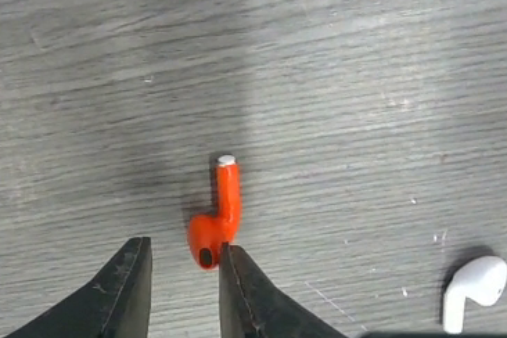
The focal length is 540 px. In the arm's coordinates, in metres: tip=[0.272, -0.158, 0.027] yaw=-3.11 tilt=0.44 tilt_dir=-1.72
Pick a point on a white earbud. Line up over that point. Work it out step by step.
White earbud: at (481, 283)
Going straight down, the gripper lands at: (178, 226)
Gap right in the picture ~ 0.095 m
Gap up in the picture ~ -0.019 m
Picture right, in the arm's axes = (cos(yaw), sin(yaw)) = (cos(-3.11), sin(-3.11)) = (-1.000, -0.032)
Picture up, in the arm's axes = (-sin(yaw), cos(yaw)) = (0.032, -1.000)
Move = gap right * picture right + gap up * picture up = 0.095 * (-1.000, -0.032) + (-0.019) * (0.032, -1.000) = (-0.096, 0.016) m
New position = tip + move = (0.272, -0.158) + (-0.096, 0.016) = (0.176, -0.142) m
Distance to move = sqrt((-0.096)**2 + 0.016**2) = 0.097 m
Lined up before the move (within 0.02 m)? 0.097 >= 0.02, so no
